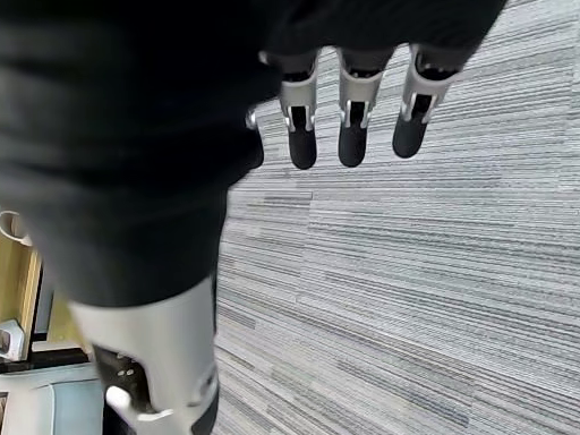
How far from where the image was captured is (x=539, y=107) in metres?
0.592

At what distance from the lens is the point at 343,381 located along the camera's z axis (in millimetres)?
765

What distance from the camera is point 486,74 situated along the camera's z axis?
660 mm

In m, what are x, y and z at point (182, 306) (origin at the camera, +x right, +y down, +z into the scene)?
(-0.016, 0.013, 0.053)

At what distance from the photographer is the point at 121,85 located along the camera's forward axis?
0.041m

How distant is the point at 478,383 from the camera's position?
1.917ft

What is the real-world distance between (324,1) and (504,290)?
0.649 m

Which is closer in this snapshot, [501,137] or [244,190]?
[501,137]

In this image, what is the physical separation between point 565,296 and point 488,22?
605mm

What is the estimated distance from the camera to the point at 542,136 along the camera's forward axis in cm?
58.3

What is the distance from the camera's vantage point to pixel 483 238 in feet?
2.033

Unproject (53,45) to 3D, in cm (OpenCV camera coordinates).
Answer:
(-2.5, -1.8, 3.8)

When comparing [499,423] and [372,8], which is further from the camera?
[499,423]

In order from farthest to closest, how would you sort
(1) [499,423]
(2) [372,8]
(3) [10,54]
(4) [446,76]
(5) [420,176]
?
(5) [420,176] > (1) [499,423] > (4) [446,76] > (2) [372,8] > (3) [10,54]

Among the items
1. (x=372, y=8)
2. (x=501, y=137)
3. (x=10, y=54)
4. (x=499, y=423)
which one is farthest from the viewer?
(x=501, y=137)

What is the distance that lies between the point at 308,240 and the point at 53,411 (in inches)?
42.59

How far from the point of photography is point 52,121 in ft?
0.132

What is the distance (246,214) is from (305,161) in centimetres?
93.1

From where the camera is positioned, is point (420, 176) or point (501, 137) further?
point (420, 176)

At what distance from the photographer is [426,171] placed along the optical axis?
2.333ft

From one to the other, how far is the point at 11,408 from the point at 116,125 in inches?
69.60

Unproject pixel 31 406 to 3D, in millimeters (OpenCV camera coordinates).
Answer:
(-879, 642, 1155)

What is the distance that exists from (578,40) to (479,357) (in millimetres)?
530
